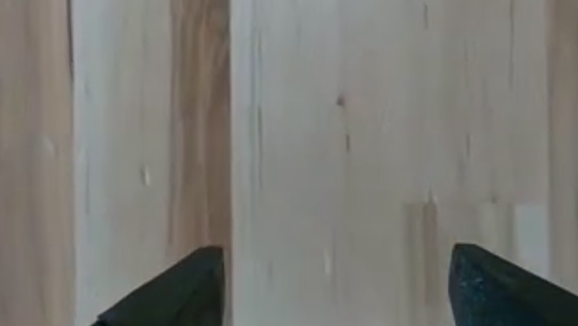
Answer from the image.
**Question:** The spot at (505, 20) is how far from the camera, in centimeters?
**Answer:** 15.9

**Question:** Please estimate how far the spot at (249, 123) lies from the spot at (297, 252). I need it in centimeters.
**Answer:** 3.8

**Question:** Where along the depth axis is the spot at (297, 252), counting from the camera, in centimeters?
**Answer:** 15.8

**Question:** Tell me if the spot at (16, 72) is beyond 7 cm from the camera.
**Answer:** Yes

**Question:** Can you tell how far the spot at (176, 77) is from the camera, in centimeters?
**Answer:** 16.0

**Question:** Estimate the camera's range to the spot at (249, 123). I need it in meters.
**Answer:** 0.159

